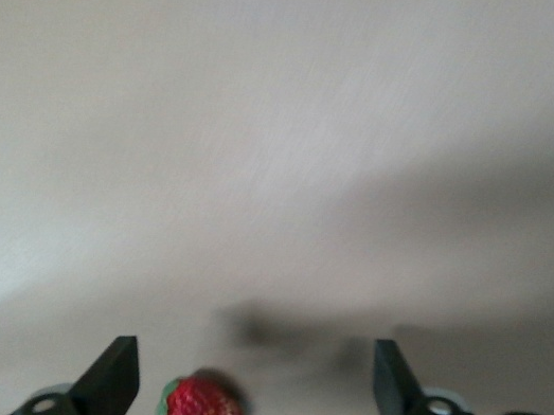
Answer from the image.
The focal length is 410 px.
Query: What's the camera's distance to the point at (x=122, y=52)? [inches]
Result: 8.1
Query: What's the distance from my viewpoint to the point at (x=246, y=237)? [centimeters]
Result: 19.0
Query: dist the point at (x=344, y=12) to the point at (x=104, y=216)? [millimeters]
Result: 157
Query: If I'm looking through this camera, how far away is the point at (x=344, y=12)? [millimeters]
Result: 162
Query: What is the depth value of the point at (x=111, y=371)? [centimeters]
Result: 12.9
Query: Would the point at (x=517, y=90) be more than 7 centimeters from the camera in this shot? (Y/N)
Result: Y
